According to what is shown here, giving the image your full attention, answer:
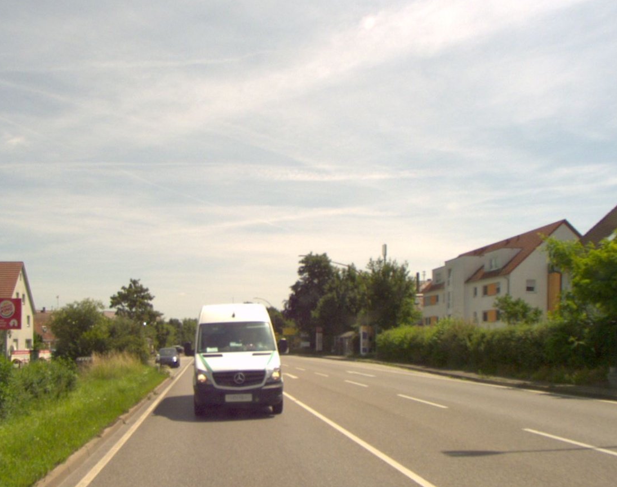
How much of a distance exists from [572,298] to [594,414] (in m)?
6.44

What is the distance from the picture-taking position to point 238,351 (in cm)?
1124

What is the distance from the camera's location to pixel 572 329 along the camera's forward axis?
17.6 metres

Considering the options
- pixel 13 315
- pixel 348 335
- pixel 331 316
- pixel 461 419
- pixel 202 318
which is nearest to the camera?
pixel 461 419

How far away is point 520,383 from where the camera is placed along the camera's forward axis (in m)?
17.6

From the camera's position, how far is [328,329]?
66.0 meters

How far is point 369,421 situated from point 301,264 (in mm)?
65758

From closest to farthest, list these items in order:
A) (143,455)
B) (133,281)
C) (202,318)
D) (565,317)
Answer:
(143,455), (202,318), (565,317), (133,281)

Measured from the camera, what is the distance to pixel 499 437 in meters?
8.75

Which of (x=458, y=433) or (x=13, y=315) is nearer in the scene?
(x=458, y=433)

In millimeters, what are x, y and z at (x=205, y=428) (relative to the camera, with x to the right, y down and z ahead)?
(-2019, 3593, 9432)

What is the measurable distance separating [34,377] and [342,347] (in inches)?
1882

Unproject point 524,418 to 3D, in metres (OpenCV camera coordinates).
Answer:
(4.35, 3.59, 10.80)

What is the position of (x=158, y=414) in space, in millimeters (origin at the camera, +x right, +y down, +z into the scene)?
(-3610, 4033, 11456)

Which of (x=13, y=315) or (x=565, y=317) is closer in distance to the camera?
(x=13, y=315)

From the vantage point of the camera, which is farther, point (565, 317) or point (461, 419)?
point (565, 317)

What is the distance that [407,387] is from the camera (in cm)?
1778

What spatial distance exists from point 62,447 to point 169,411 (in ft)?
17.4

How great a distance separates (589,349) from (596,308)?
156cm

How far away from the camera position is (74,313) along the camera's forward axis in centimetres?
3274

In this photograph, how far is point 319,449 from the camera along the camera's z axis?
7.65 meters

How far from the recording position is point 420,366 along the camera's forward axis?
2965 cm

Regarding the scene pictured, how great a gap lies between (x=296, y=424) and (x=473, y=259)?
186ft
